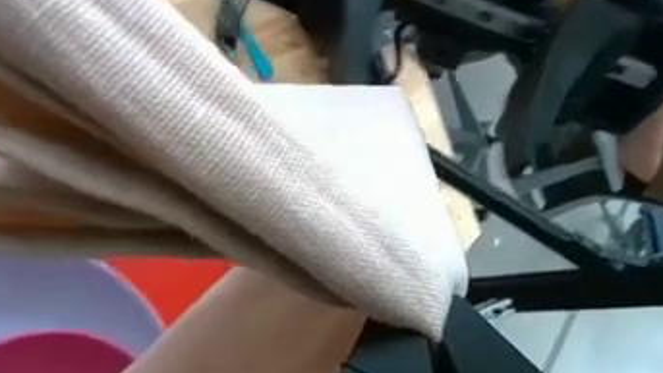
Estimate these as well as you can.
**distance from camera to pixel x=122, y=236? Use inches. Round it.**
Its depth is about 4 inches.

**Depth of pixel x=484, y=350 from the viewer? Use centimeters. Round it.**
8 centimeters from the camera.

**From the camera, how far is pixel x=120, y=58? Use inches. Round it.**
4 inches.

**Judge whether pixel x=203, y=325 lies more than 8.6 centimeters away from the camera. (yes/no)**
yes

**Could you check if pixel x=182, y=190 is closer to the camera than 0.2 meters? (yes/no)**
yes

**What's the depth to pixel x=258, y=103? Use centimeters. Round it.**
It's about 10 centimeters away.

